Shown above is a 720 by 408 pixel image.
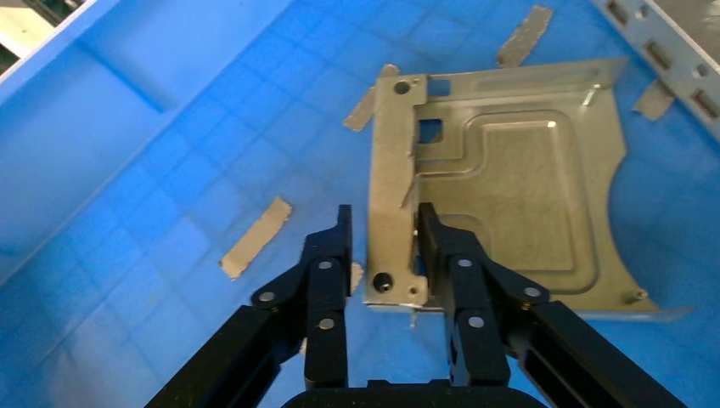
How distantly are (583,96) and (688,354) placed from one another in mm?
122

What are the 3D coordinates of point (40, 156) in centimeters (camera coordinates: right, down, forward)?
(-18.1, -2.9, 20.6)

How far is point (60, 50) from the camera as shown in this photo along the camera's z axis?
187 millimetres

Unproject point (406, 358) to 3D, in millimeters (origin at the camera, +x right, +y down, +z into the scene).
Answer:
(20, 66, 163)

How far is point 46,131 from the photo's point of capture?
0.202 metres

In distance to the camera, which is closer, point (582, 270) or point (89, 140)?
point (582, 270)

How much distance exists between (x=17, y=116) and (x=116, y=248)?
0.276 feet

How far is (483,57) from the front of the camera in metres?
0.211

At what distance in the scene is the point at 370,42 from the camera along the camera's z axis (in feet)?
0.772

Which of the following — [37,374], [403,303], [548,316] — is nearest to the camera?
[548,316]

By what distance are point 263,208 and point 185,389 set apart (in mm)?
135

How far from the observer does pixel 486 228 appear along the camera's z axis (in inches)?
6.89

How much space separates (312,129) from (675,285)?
0.190 metres

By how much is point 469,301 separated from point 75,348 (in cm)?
22.0

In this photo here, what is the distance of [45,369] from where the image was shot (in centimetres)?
20.3

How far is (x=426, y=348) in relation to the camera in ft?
0.535

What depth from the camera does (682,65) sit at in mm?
167

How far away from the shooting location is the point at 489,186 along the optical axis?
0.181 meters

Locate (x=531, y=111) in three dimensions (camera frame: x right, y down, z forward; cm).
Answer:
(8.8, -5.0, 19.0)

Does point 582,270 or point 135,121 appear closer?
point 582,270

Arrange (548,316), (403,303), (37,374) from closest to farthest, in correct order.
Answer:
(548,316) → (403,303) → (37,374)

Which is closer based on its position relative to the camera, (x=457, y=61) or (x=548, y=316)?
(x=548, y=316)

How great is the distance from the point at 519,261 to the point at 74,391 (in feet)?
0.777
